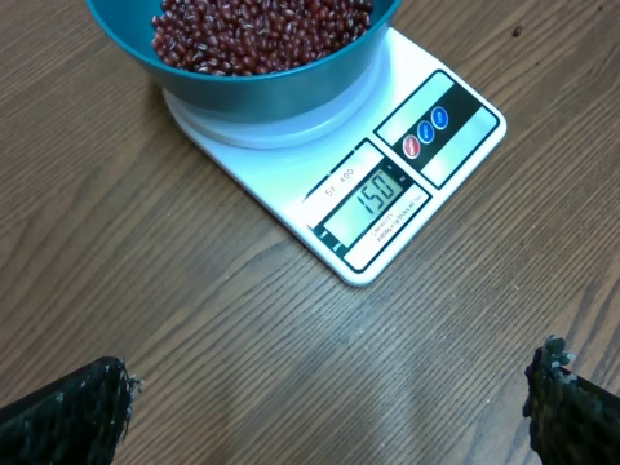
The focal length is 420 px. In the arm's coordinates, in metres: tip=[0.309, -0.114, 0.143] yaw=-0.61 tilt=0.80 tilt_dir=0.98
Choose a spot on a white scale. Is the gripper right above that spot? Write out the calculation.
White scale: at (353, 168)
Going straight down, the gripper lands at: (337, 382)
Gap right in the image ~ 0.010 m
Gap up in the image ~ 0.124 m
Image right, in the arm's axes = (cos(yaw), sin(yaw)) = (cos(-0.61), sin(-0.61)) = (0.820, -0.573)
Image up, in the arm's axes = (-sin(yaw), cos(yaw)) = (0.573, 0.820)
Move = gap right * image right + gap up * image up = 0.010 * (0.820, -0.573) + 0.124 * (0.573, 0.820) = (0.079, 0.096) m
Target = tip + move = (0.309, -0.114) + (0.079, 0.096) = (0.388, -0.018) m
Length of the move = sqrt(0.079**2 + 0.096**2) = 0.124 m
Lined up (within 0.02 m)? 0.124 >= 0.02, so no
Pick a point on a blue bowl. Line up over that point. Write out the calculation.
Blue bowl: at (268, 97)
Going straight down, the gripper lands at: (337, 382)
Gap right in the image ~ -0.033 m
Gap up in the image ~ 0.129 m
Image right, in the arm's axes = (cos(yaw), sin(yaw)) = (cos(-0.61), sin(-0.61)) = (0.820, -0.573)
Image up, in the arm's axes = (-sin(yaw), cos(yaw)) = (0.573, 0.820)
Move = gap right * image right + gap up * image up = -0.033 * (0.820, -0.573) + 0.129 * (0.573, 0.820) = (0.047, 0.125) m
Target = tip + move = (0.309, -0.114) + (0.047, 0.125) = (0.356, 0.011) m
Length of the move = sqrt(0.047**2 + 0.125**2) = 0.134 m
Lined up before the move (within 0.02 m)? 0.134 >= 0.02, so no
